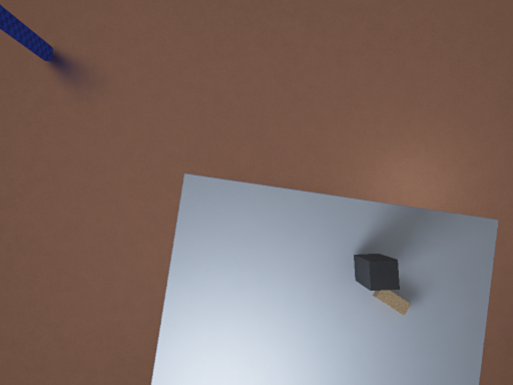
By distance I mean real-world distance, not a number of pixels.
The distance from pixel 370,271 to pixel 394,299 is 17.4 centimetres.
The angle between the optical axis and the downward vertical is 3°.
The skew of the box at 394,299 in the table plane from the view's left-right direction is 33°.
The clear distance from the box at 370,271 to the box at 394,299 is 1.1 centimetres.
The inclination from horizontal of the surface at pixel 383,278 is 0°.
